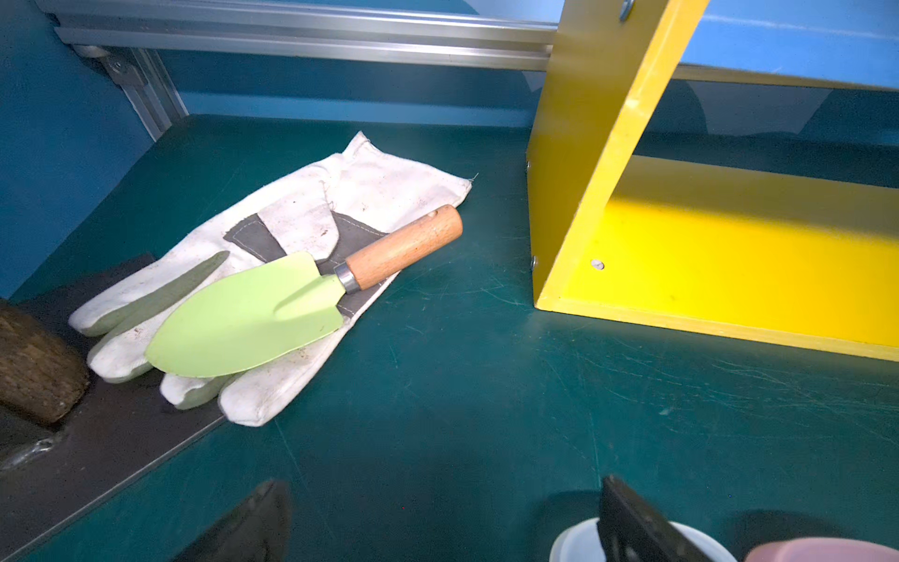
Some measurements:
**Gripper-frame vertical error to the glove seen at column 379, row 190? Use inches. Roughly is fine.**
It's 2 inches up.

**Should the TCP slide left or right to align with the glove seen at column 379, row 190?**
Left, no doubt.

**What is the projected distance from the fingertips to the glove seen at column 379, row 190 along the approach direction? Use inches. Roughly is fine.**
That'd be 9 inches.

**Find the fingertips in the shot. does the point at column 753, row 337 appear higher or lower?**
In the shot, the point at column 753, row 337 appears higher than the fingertips.

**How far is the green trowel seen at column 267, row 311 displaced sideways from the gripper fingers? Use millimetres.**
From here, 104 millimetres left.

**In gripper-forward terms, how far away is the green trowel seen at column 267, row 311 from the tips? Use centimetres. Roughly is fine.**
The green trowel seen at column 267, row 311: 10 centimetres.

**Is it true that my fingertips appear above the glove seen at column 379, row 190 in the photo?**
No.

